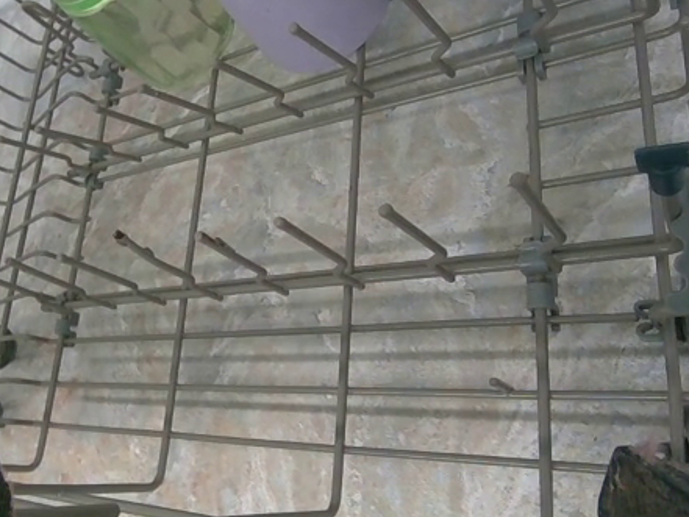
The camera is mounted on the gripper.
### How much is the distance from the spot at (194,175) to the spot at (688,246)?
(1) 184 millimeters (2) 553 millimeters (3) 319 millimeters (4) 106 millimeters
(3) 319 millimeters

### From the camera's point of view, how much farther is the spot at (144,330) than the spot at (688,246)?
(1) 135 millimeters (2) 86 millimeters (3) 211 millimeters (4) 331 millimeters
(3) 211 millimeters

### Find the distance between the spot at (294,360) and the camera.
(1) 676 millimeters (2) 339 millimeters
(2) 339 millimeters

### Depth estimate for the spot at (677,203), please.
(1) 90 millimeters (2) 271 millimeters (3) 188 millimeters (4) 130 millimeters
(3) 188 millimeters

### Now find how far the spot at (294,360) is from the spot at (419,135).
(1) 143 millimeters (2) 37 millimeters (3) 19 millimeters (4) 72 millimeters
(1) 143 millimeters

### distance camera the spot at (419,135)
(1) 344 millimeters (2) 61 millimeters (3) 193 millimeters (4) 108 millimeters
(1) 344 millimeters

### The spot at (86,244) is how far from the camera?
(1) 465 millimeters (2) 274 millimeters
(1) 465 millimeters

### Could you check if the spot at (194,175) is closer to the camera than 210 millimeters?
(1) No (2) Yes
(1) No

